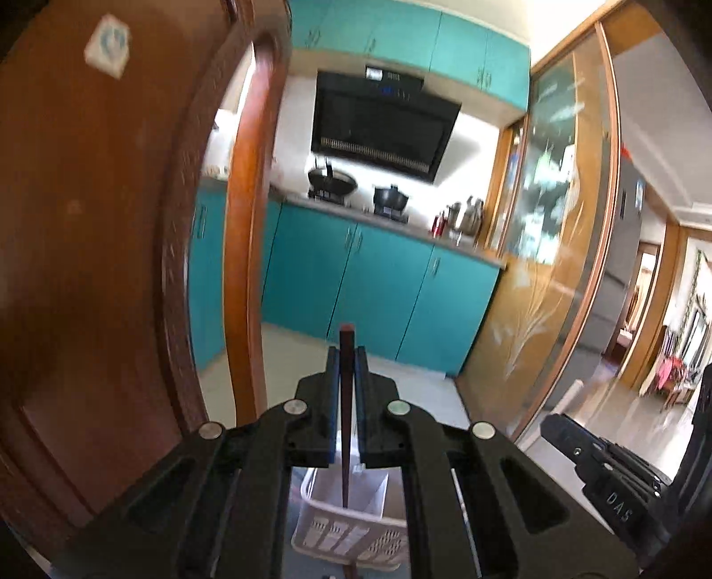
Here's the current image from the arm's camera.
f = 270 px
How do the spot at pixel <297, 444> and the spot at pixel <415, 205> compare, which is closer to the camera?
The spot at pixel <297, 444>
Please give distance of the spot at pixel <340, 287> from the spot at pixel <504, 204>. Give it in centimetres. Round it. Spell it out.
One hundred twenty-three centimetres
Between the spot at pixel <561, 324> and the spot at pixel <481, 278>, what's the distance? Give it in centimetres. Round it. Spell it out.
Sixty-five centimetres
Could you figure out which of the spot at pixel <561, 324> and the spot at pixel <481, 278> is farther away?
The spot at pixel <481, 278>
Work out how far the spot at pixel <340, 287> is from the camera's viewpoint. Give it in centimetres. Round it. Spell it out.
One hundred fifty centimetres
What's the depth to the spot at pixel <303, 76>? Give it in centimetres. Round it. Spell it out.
One hundred sixty-four centimetres
